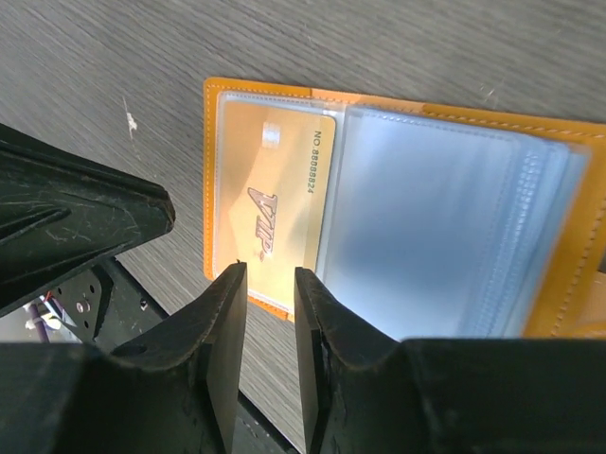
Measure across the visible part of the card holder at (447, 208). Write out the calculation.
Real size ≈ 16.0 cm
Opposite edges: (205, 194), (605, 244)
Apparent size = √((605 − 205)² + (244 − 194)²) = 403 px
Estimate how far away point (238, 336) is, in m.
0.131
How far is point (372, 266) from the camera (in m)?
0.153
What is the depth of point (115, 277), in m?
0.290
